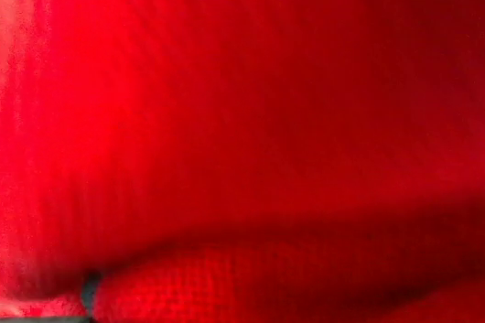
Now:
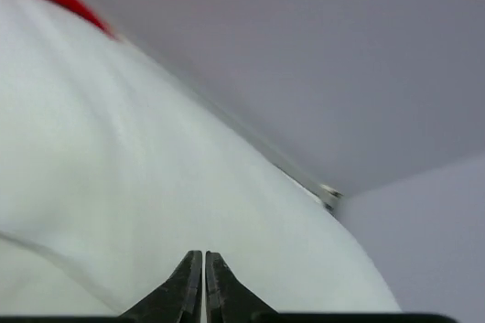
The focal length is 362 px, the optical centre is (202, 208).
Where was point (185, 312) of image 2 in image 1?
on the gripper
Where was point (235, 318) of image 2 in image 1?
on the gripper
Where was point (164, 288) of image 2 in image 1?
on the gripper
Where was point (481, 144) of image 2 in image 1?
out of view
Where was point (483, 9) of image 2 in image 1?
out of view
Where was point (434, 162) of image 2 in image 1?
out of view
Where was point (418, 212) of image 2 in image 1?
out of view
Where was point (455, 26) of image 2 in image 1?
out of view
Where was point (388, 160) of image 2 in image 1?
out of view
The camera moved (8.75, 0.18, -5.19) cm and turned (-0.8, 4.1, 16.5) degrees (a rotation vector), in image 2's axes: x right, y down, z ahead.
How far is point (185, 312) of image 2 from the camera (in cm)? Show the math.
In image 1: it moves with the camera, so can't triangulate
Depth by eye ≈ 8.4 cm
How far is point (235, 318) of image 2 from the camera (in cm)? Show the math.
In image 1: it moves with the camera, so can't triangulate
Depth by eye ≈ 7.8 cm
